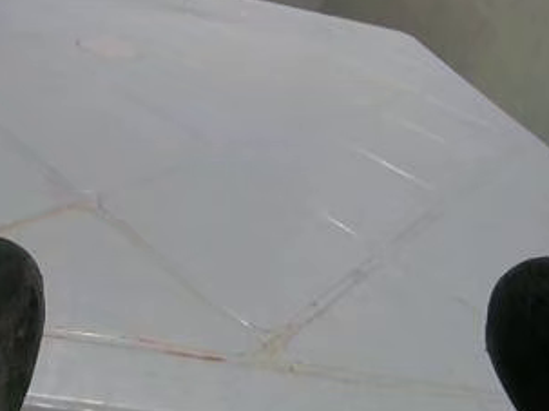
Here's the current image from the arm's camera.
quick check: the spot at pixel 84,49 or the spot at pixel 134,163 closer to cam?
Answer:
spot at pixel 134,163
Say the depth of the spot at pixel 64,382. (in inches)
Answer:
8.5
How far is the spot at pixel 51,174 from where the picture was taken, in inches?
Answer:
13.3
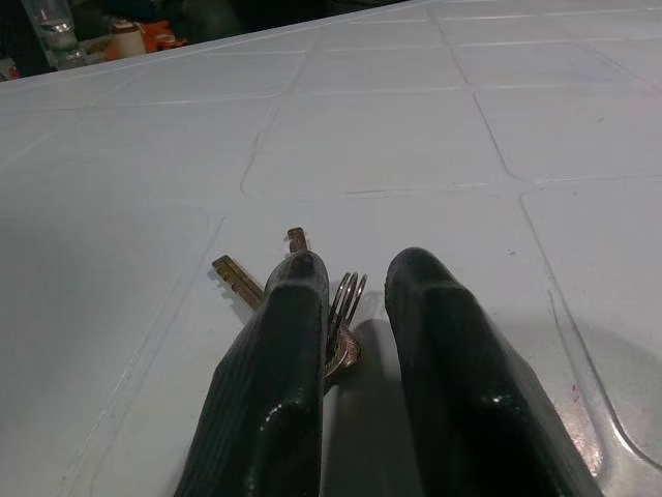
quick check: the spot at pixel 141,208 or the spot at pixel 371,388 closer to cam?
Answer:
spot at pixel 371,388
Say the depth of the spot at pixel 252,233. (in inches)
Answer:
5.8
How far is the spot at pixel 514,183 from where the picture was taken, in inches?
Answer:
6.5
